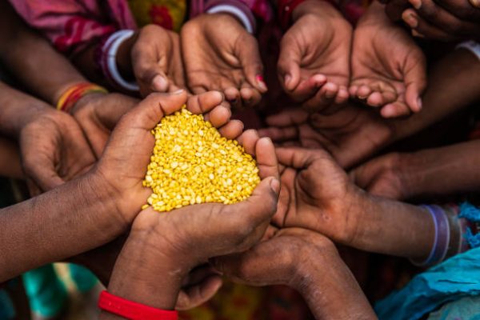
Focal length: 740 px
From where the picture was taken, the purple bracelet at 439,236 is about 65.3 cm away.
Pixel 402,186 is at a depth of 70.6 cm.
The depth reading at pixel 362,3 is 76.4 cm.
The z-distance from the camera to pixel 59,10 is 73.7 cm.
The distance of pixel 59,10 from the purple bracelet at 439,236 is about 42.3 cm.
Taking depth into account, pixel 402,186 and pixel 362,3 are 19.6 cm apart.
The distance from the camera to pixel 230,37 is 68.3 cm.
